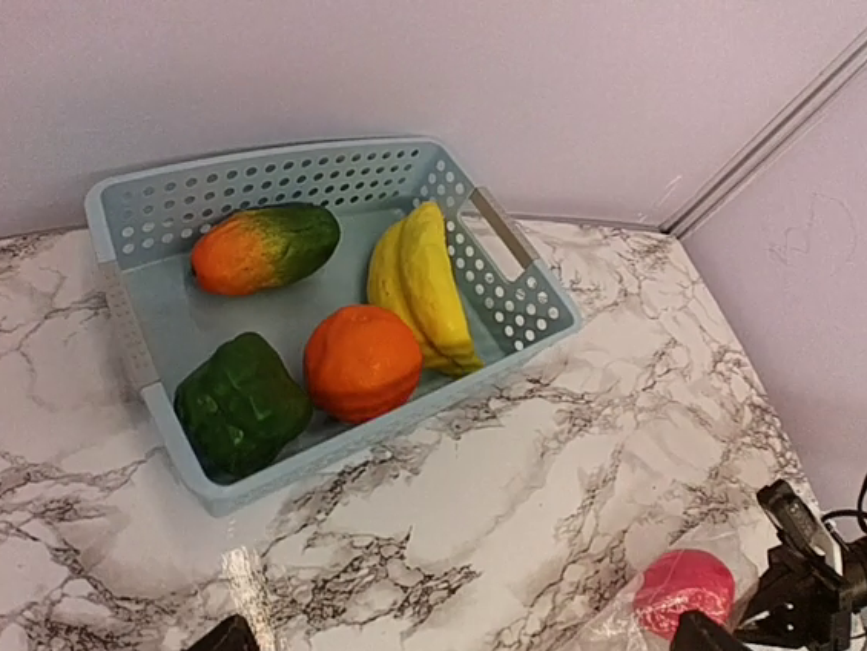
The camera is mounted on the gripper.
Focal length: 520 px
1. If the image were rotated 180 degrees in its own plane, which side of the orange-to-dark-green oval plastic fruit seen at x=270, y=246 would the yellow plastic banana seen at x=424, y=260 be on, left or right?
Left.
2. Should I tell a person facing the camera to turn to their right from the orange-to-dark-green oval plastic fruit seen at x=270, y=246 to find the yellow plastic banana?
No.
